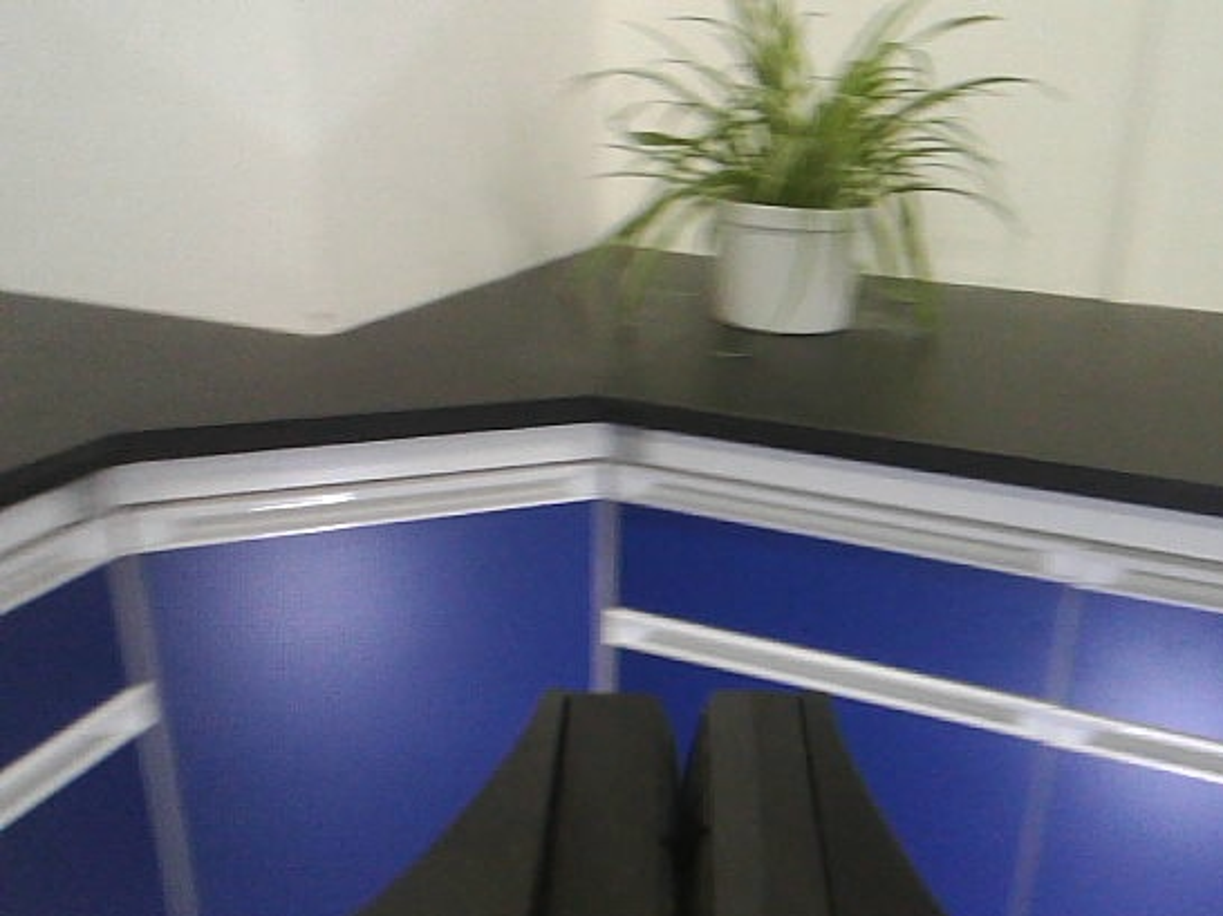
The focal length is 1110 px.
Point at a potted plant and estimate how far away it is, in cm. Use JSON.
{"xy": [798, 162], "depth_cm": 108.1}
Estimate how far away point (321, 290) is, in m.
1.01
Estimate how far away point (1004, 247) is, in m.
1.47
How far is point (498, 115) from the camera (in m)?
1.26
